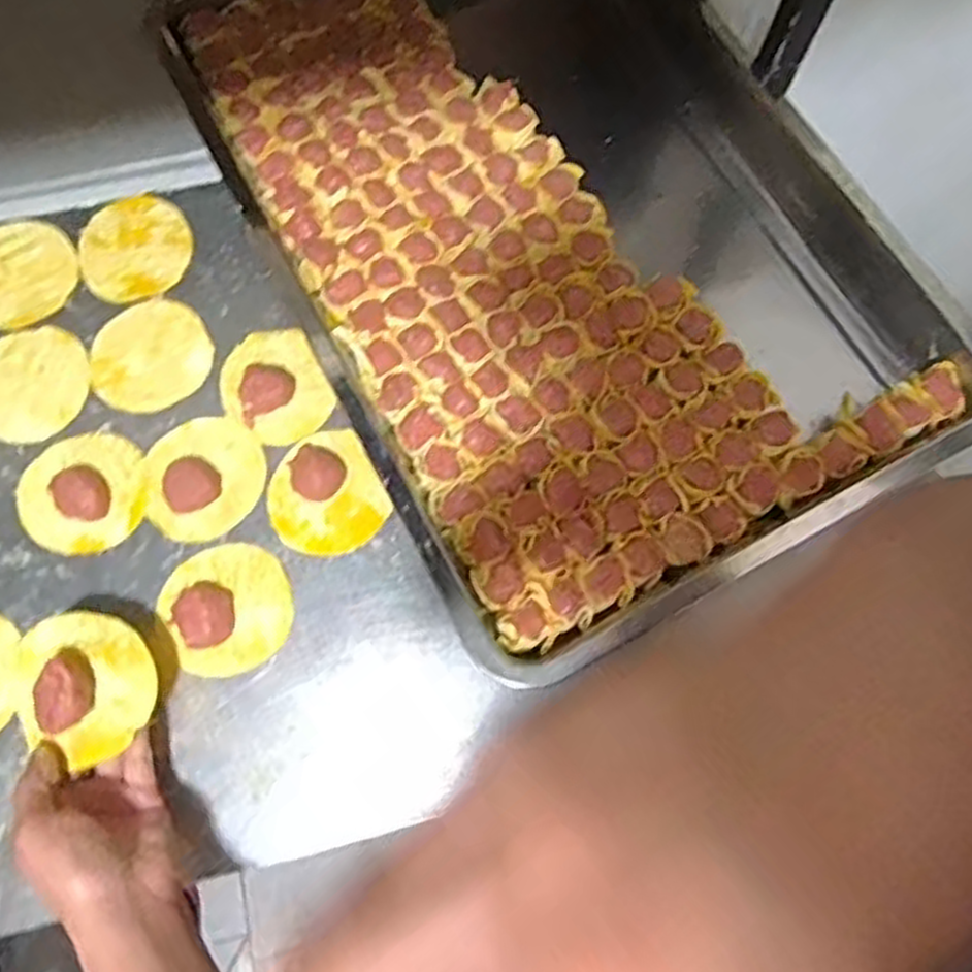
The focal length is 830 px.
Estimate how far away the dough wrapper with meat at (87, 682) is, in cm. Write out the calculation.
Edges: (84, 610), (84, 772)
True span ~ 9.1 cm
Span in pixels = 772 - 610 = 162 px
Depth = focal length * true span / span in pixels = 830 * 9.1 / 162 = 46.6 cm
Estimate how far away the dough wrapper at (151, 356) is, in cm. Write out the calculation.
Edges: (89, 355), (214, 355)
True span ~ 9.0 cm
Span in pixels = 214 - 89 = 125 px
Depth = focal length * true span / span in pixels = 830 * 9.0 / 125 = 59.8 cm
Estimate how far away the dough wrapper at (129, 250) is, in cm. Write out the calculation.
Edges: (77, 250), (194, 250)
True span ~ 8.8 cm
Span in pixels = 194 - 77 = 117 px
Depth = focal length * true span / span in pixels = 830 * 8.8 / 117 = 62.4 cm
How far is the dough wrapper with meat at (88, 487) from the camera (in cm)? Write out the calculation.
Edges: (15, 496), (146, 496)
True span ~ 8.8 cm
Span in pixels = 146 - 15 = 131 px
Depth = focal length * true span / span in pixels = 830 * 8.8 / 131 = 55.8 cm
